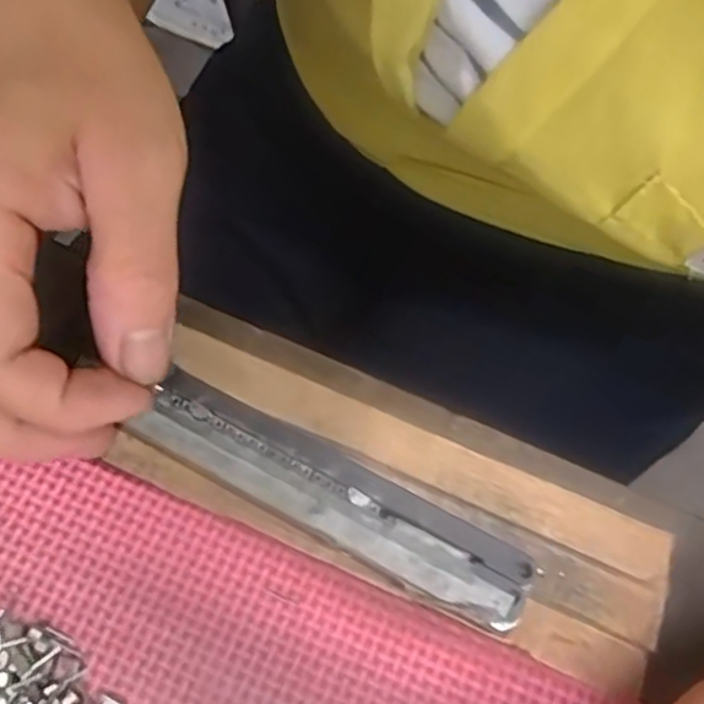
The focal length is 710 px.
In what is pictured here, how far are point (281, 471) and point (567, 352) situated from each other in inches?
9.64

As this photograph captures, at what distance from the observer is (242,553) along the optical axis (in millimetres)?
206

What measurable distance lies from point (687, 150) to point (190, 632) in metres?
0.197

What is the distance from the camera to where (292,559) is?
0.679ft

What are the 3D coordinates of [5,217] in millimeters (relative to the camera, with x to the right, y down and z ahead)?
(-78, -30, 160)

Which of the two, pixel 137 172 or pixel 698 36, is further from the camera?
pixel 698 36

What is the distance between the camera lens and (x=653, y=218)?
217 millimetres

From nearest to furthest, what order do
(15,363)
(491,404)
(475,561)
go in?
(15,363) → (475,561) → (491,404)

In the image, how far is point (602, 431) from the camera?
0.380 meters

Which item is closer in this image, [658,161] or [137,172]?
[137,172]

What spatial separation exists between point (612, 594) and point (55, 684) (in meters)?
0.162

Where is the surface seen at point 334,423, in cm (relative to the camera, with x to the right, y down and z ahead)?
(-0.6, 2.3, 23.3)

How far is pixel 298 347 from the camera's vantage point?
9.46 inches

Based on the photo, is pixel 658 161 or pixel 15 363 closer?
pixel 15 363

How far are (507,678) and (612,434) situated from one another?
0.687 ft

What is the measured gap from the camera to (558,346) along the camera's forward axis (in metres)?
0.399

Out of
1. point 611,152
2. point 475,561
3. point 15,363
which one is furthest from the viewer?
point 611,152

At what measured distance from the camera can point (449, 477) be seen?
228 mm

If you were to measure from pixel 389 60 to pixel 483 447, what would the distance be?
0.127 metres

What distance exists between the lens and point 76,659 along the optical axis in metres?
0.195

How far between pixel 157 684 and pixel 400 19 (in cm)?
20.2

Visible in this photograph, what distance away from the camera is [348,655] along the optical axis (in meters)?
0.198

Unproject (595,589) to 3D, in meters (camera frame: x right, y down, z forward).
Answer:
(0.075, 0.073, 0.219)
